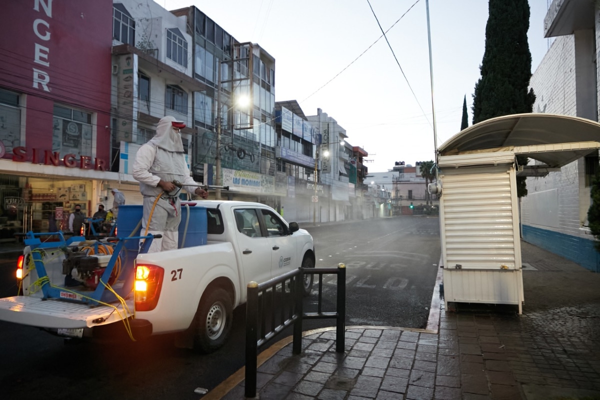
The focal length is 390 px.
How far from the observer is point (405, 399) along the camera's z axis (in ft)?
10.9

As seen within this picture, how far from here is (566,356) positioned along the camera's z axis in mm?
4293

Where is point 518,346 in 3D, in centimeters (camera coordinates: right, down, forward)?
(257, 172, 462)

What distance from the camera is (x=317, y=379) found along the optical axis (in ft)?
12.2

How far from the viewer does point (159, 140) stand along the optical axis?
15.6 ft

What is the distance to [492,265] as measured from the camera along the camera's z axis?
597cm

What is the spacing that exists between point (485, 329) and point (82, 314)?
4.83m

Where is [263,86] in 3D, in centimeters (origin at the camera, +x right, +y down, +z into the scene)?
(-323, -1013, 3494)

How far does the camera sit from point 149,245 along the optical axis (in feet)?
13.2

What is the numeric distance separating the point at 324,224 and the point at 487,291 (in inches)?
1530

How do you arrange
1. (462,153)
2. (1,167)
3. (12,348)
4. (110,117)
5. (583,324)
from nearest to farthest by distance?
(12,348), (583,324), (462,153), (1,167), (110,117)

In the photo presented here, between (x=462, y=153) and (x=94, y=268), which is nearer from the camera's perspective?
(x=94, y=268)

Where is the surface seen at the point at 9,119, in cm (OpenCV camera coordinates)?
(-1091, -303, 1472)

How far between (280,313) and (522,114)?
4.47m

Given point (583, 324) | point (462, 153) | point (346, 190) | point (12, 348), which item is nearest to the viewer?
point (12, 348)

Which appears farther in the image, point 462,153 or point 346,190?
point 346,190

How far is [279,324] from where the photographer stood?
435cm

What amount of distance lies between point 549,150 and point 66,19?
18849 millimetres

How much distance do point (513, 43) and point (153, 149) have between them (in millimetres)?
14410

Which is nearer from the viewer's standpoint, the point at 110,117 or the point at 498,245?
the point at 498,245

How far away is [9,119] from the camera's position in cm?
1472

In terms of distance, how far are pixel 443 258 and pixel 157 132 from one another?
15.0 ft

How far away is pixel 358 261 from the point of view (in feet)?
41.3
